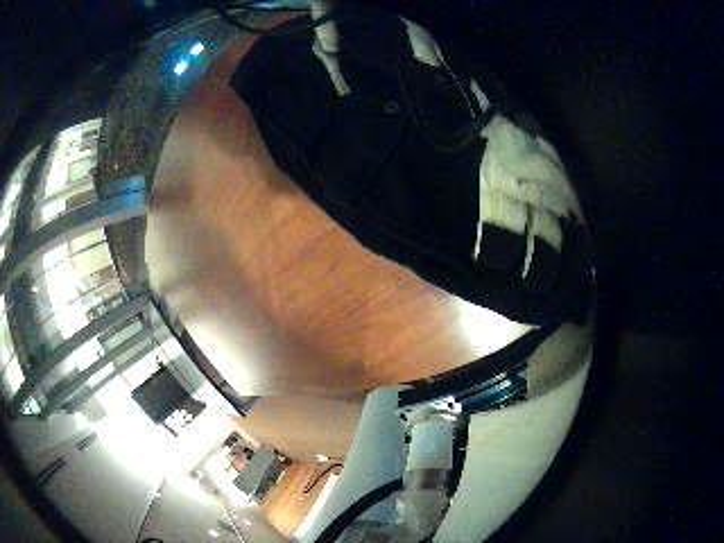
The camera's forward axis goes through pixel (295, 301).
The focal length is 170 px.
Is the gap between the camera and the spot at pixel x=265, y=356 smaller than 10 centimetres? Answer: no
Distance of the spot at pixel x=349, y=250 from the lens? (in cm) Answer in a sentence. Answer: The distance from the camera to the spot at pixel x=349, y=250 is 16.1 centimetres.
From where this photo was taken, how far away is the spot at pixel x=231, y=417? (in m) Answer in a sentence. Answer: The spot at pixel x=231, y=417 lies at roughly 4.798 metres from the camera.
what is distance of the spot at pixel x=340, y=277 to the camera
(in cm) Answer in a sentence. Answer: The range from the camera to the spot at pixel x=340, y=277 is 17.9 centimetres.
